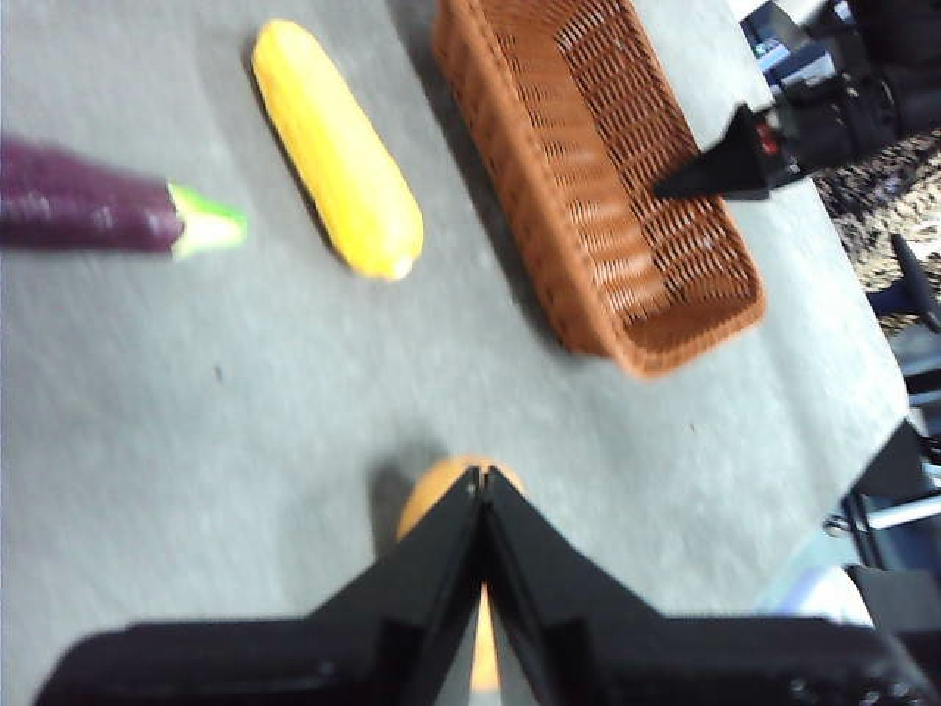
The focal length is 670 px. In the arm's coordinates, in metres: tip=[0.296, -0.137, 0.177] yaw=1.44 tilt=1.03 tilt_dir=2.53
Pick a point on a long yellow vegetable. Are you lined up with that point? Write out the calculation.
Long yellow vegetable: pixel (335, 144)
Going straight down, the gripper lands at: (211, 600)
Error right in the picture ≈ 0.007 m
Error up in the picture ≈ 0.202 m
Picture right, in the arm's axes = (cos(yaw), sin(yaw)) = (cos(1.44), sin(1.44)) = (0.130, 0.991)
Picture up, in the arm's axes = (-sin(yaw), cos(yaw)) = (-0.991, 0.130)
Move = error right · picture right + error up · picture up = 0.007 · (0.130, 0.991) + 0.202 · (-0.991, 0.130) = (-0.199, 0.033) m
Goal = tip + move = (0.296, -0.137) + (-0.199, 0.033) = (0.097, -0.104) m
Length of the move = √((-0.199)² + 0.033²) = 0.202 m
Lined up (within 0.02 m)? 0.202 ≥ 0.02, so no
